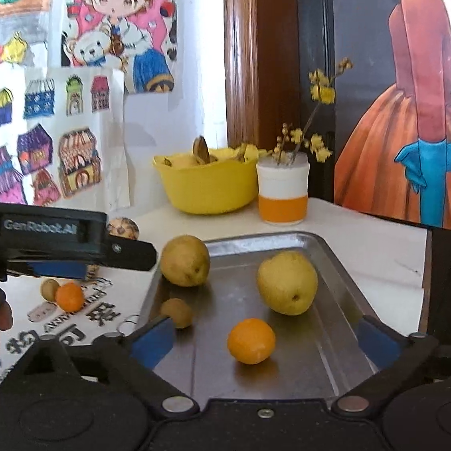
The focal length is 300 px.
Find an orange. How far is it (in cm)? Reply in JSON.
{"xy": [250, 340], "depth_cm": 20.3}
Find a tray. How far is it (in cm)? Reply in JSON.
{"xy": [326, 250], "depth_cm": 34.5}
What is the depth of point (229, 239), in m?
0.392
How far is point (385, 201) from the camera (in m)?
0.727
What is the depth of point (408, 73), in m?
0.564
